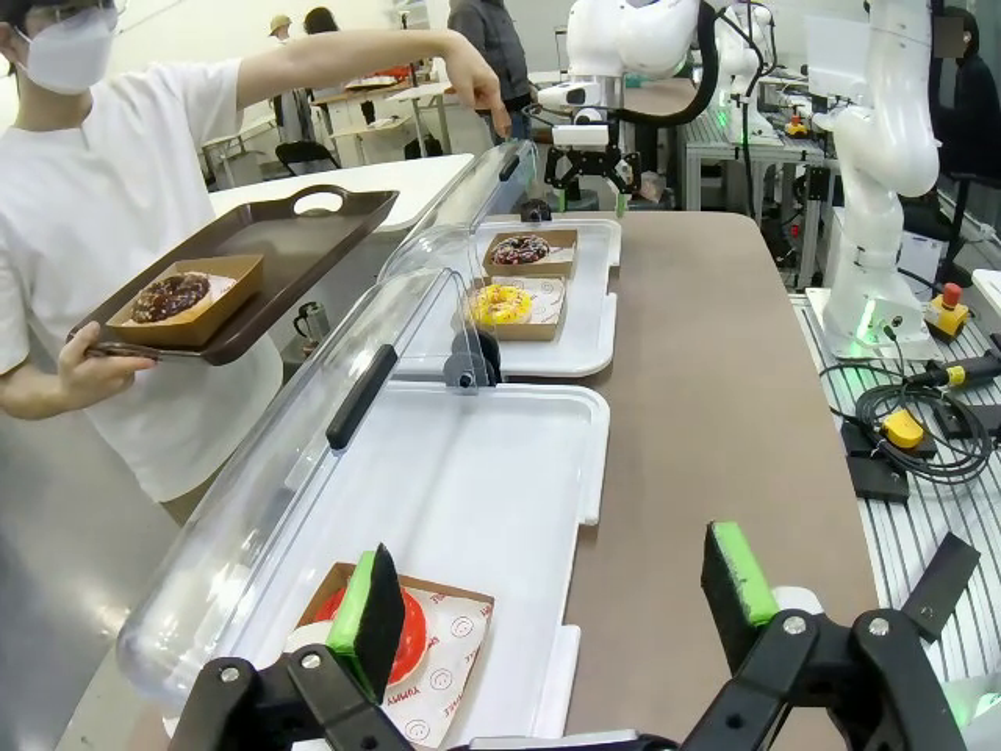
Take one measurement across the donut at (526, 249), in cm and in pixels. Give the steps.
Real size ≈ 8.6 cm
Edge pixels: (494, 252), (549, 247)
Size in the image = √((549 - 494)² + (252 - 247)²) = 55 px
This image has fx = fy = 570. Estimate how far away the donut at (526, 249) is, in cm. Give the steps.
Distance from the camera = focal length × real size / size in the image = 570 × 8.6 / 55 = 89.1 cm
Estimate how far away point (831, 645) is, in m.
0.084
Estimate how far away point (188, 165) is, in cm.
65.2
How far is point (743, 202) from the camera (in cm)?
246.8
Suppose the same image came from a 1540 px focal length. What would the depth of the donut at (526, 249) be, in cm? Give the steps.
Distance from the camera = focal length × real size / size in the image = 1540 × 8.6 / 55 = 240.8 cm
